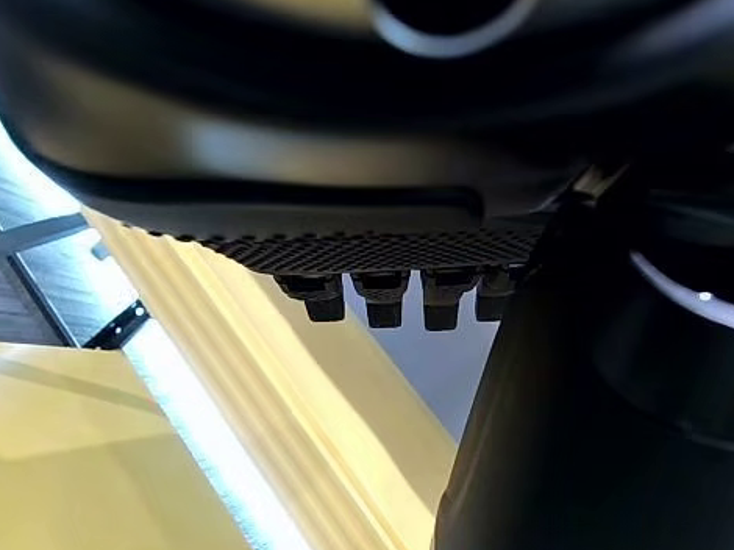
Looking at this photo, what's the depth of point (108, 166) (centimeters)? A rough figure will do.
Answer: Roughly 7 cm
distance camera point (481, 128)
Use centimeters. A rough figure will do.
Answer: Roughly 6 cm
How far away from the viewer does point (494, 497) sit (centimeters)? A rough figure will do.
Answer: Roughly 8 cm
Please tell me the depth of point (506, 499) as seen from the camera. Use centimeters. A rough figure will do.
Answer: Roughly 7 cm
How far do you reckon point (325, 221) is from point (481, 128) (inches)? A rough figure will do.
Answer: Roughly 1 in
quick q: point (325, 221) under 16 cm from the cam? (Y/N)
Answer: Y
